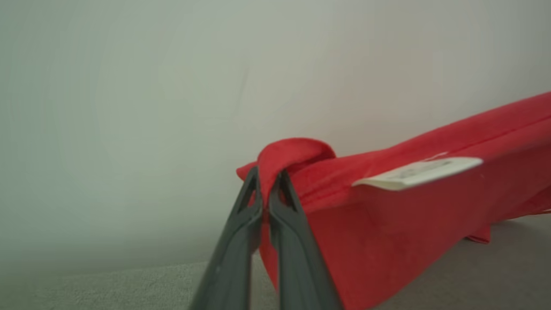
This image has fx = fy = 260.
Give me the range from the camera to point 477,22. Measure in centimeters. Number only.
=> 30.0
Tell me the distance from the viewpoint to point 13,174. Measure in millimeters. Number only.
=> 245
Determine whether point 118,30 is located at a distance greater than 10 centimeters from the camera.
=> Yes.
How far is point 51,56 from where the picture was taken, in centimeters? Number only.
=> 21.1
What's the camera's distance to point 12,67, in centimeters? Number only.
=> 20.6
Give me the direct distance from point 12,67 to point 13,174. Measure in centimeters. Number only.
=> 11.2
